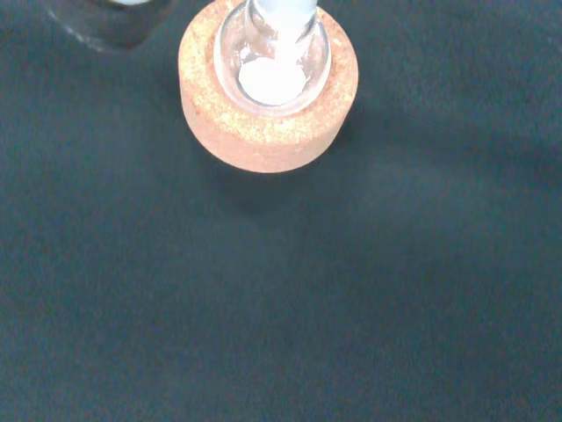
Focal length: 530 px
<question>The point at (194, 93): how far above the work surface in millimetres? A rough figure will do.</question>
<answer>29 mm</answer>
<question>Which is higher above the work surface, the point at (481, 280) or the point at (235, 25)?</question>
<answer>the point at (235, 25)</answer>
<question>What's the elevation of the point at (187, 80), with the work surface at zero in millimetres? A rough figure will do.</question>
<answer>30 mm</answer>
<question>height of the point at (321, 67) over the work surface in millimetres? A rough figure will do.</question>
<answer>35 mm</answer>
